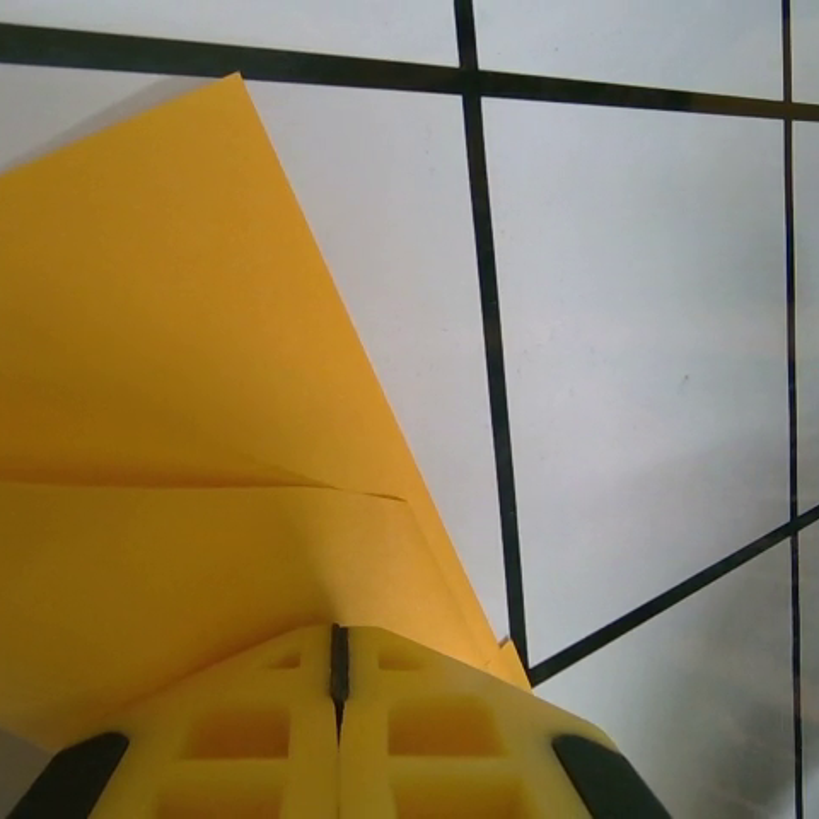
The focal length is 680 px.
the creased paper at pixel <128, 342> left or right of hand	left
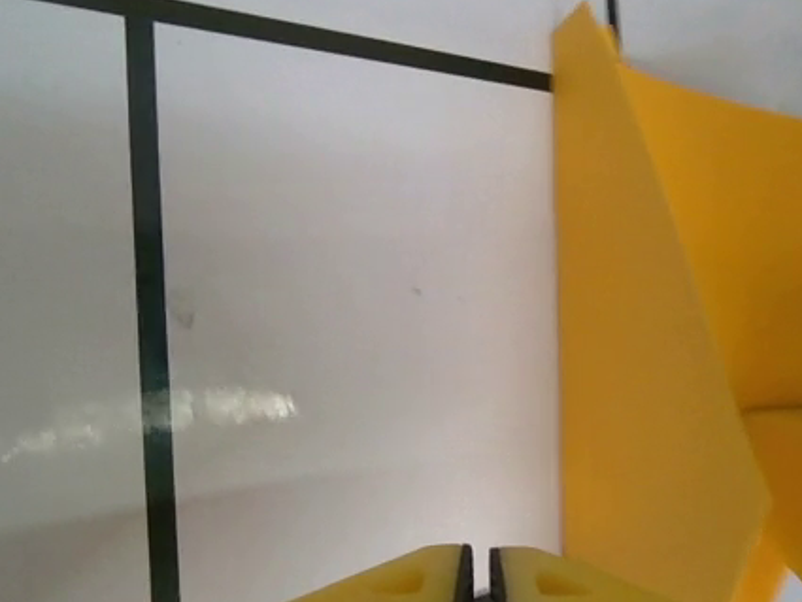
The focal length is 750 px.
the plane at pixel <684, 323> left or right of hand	right
